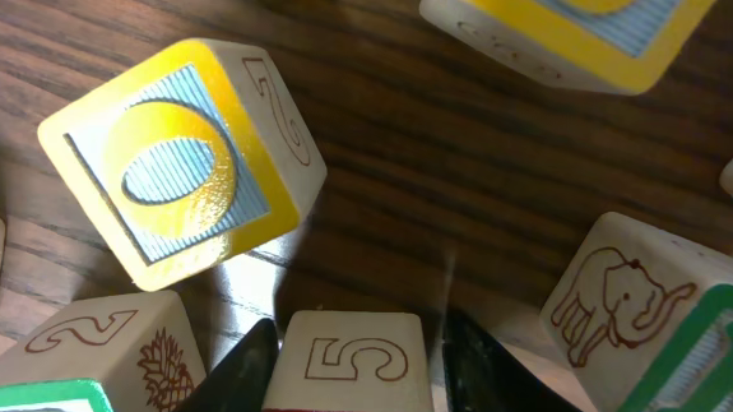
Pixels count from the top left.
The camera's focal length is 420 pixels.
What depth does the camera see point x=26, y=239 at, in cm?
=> 9.5 cm
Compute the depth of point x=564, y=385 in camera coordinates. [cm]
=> 10.3 cm
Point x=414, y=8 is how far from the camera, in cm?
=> 7.7 cm
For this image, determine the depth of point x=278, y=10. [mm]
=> 78 mm
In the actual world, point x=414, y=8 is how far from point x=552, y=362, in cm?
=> 8.6 cm
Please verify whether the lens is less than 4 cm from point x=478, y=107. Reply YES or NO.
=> NO
